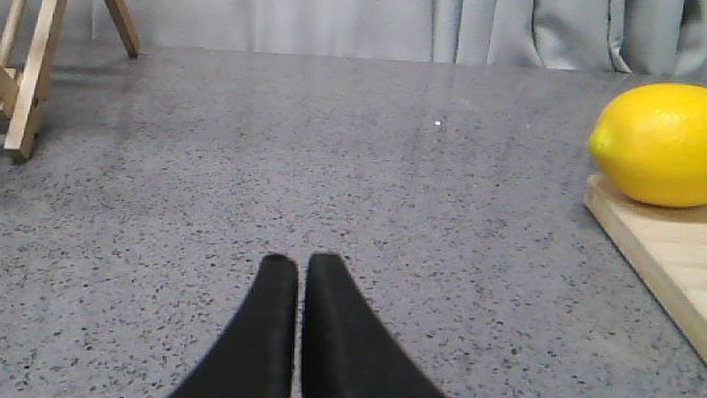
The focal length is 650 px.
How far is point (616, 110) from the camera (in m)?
0.338
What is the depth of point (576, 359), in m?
0.259
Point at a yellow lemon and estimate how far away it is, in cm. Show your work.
Pixel: (657, 138)
Endpoints: (655, 84), (655, 204)
Size in the image = 204 - 84 = 120 px
Physical size: about 6.2 cm
Depth = focal length * physical size / size in the image = 650 * 6.2 / 120 = 33.6 cm
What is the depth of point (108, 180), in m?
0.394
